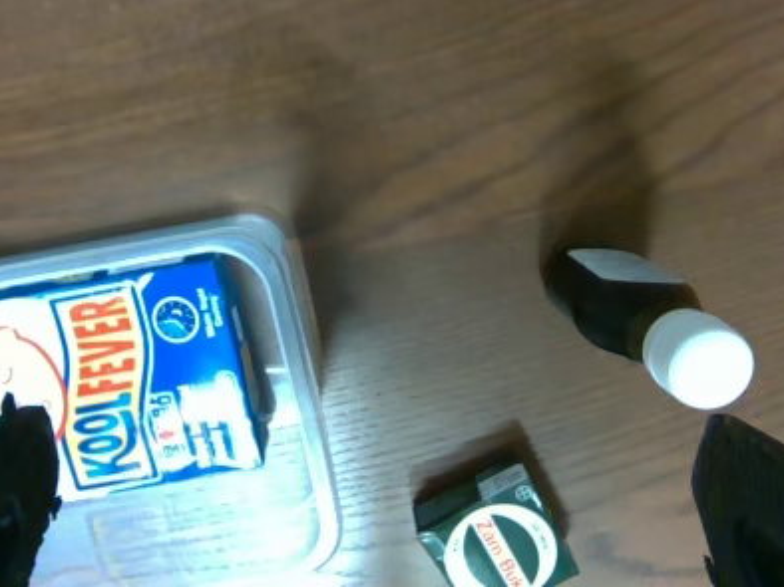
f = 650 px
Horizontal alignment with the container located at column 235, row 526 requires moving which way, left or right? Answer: In the photo, the container located at column 235, row 526 is found to the left of the gripper.
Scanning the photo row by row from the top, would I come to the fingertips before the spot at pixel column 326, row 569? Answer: Yes.
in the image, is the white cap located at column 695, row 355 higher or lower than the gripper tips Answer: The white cap located at column 695, row 355 is higher in the image.
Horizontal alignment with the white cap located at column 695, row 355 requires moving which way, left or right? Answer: In the photo, the white cap located at column 695, row 355 is found to the right of the gripper.
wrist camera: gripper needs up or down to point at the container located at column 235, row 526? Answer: Seen from the hand camera, aiming at the container located at column 235, row 526 calls for a shift down.
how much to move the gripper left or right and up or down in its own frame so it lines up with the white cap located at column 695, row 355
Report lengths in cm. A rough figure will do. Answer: To center the white cap located at column 695, row 355 on the tool axis, the gripper moves 10 cm to the right and 6 cm down.
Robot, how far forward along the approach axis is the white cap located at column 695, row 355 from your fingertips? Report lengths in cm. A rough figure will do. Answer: The along-axis distance from the fingertips to the white cap located at column 695, row 355 works out to 10 cm.
